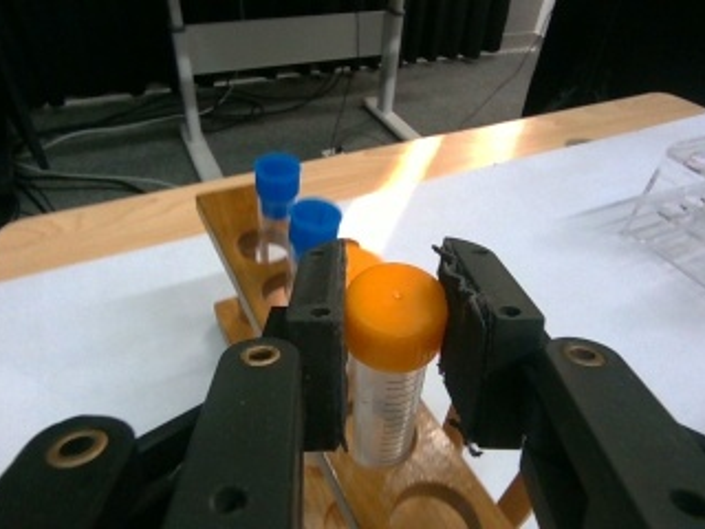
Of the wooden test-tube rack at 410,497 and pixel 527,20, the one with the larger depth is pixel 527,20.
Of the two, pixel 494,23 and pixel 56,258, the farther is pixel 494,23.
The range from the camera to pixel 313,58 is 168.9 cm.
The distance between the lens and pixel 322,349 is 7.6 cm.
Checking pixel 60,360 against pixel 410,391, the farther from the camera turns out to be pixel 60,360.
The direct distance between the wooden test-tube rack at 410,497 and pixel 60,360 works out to 20.7 cm.
